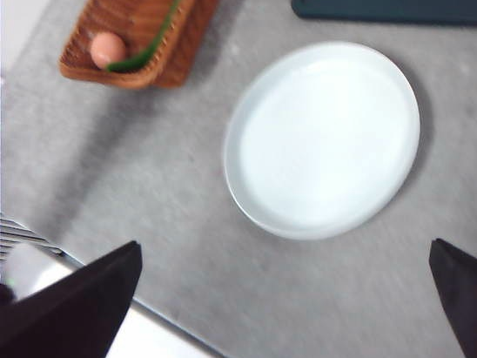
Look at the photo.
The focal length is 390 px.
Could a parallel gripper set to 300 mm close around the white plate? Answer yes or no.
Yes
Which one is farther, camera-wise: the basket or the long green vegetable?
The basket
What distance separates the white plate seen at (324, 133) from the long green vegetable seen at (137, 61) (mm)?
254 mm
